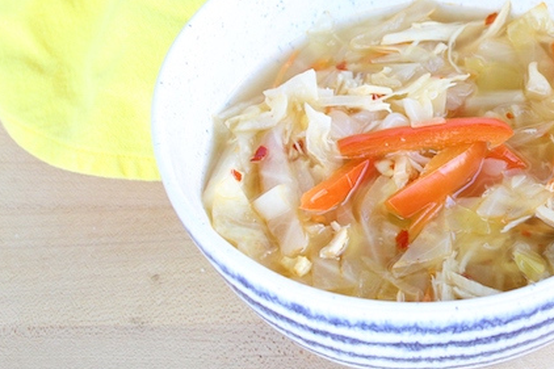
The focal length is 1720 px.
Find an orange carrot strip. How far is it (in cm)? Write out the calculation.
Position in the image: (424, 137)
Edges: (336, 147), (512, 128)
Apparent size = √((512 - 336)² + (147 - 128)²) = 177 px
True size ≈ 5.0 cm
Distance from the camera = focal length × true size / apparent size = 1720 × 5.0 / 177 = 48.6 cm
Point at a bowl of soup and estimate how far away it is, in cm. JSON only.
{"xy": [424, 139], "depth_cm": 48.5}
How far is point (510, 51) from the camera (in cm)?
52.8
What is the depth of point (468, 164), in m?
0.483
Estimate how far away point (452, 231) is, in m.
0.472
